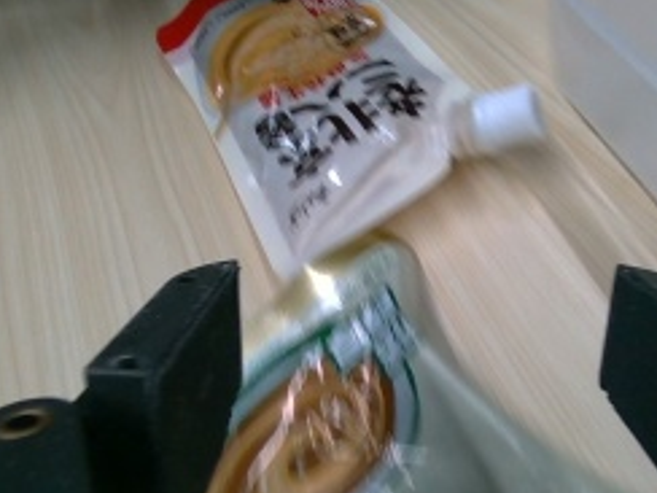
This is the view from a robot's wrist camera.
Input: What's the depth to the spot at pixel (x=162, y=488)?
Output: 68 millimeters or so.
Input: What's the depth to the spot at pixel (x=305, y=171)?
Output: 203 millimeters or so.
Input: What's the depth to the spot at pixel (x=39, y=84)?
Output: 293 millimeters or so.
Input: What's the depth to the spot at pixel (x=138, y=138)?
Output: 253 millimeters or so.
Input: What's the depth to the spot at pixel (x=324, y=1)?
Output: 252 millimeters or so.
